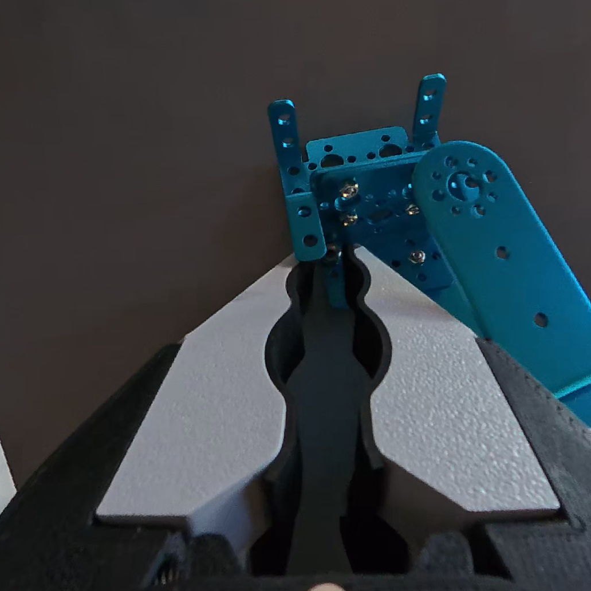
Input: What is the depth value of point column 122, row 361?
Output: 16.2 centimeters.
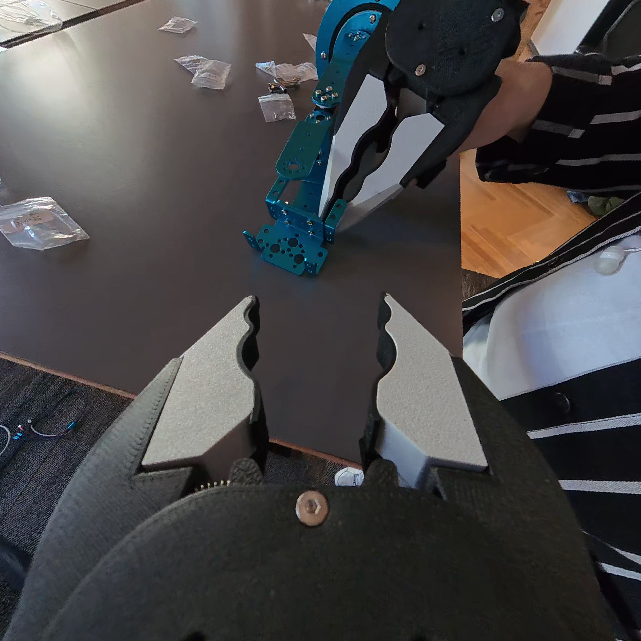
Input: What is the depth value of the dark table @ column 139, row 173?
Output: 24.9 centimeters.
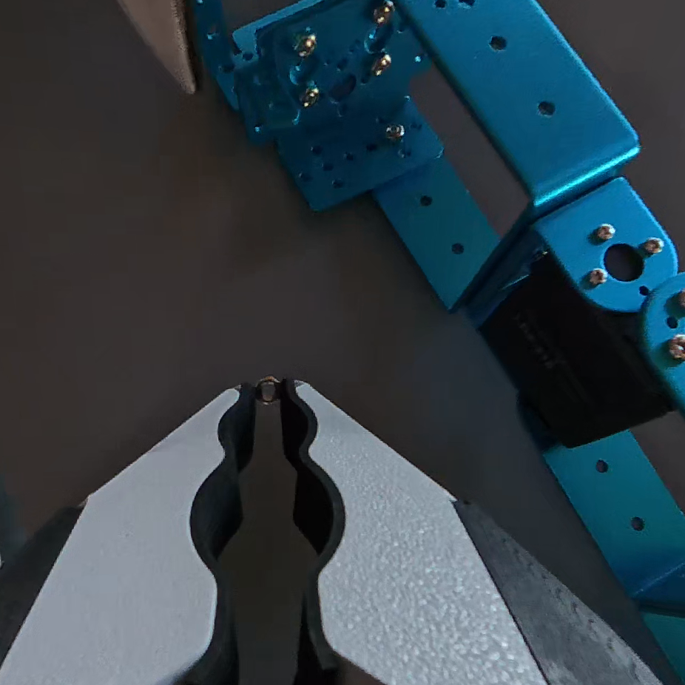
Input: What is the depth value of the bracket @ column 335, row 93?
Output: 17.7 centimeters.
